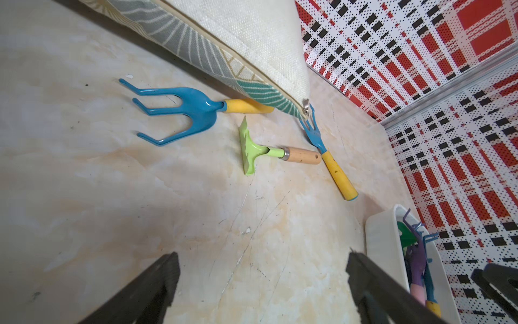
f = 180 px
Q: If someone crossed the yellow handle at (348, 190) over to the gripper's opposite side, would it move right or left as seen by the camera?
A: Left.
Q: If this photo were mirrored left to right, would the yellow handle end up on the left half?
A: Yes.
